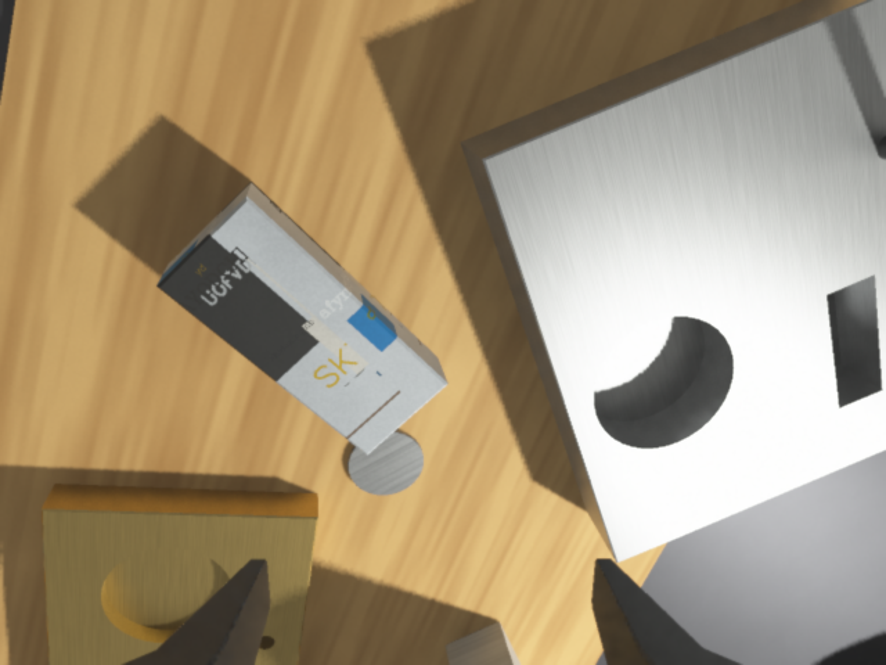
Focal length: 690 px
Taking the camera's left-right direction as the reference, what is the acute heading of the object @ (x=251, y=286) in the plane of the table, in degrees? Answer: 49
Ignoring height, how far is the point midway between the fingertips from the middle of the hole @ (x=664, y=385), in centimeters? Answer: 8.1
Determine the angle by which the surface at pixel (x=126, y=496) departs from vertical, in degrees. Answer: 0
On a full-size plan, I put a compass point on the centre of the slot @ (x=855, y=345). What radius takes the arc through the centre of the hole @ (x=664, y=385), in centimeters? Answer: 6.1
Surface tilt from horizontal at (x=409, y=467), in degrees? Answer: 0
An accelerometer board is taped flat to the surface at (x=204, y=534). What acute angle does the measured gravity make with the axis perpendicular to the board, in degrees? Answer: 0
